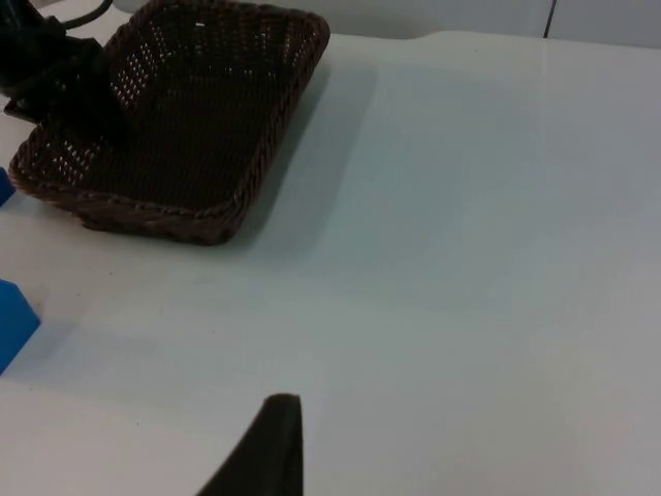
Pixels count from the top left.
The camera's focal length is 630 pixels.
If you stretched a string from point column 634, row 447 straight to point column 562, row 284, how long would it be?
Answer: Approximately 0.133 metres.
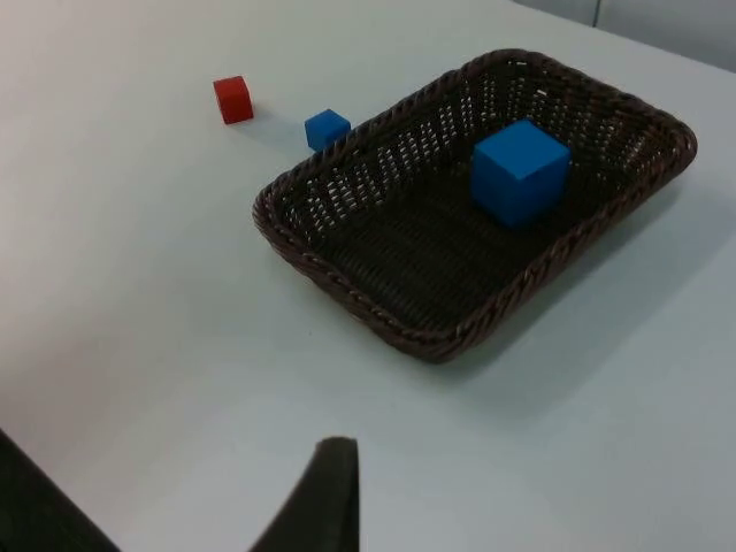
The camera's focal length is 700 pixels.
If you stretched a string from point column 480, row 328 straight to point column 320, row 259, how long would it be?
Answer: Approximately 0.114 metres.
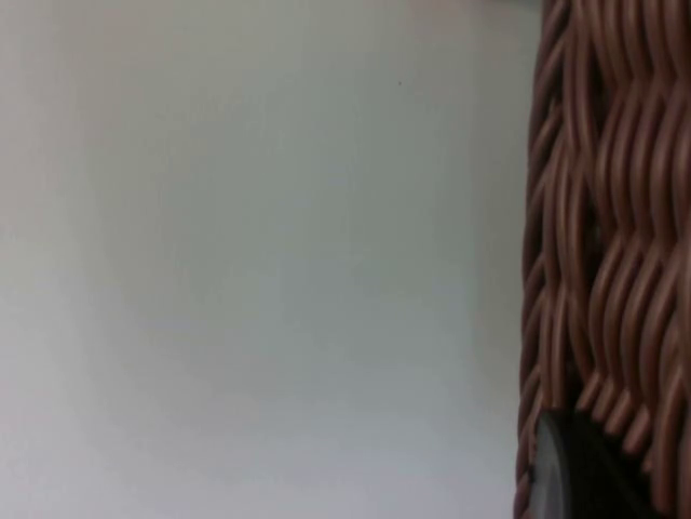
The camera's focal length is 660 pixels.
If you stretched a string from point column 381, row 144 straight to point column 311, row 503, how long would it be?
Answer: Approximately 0.157 metres.
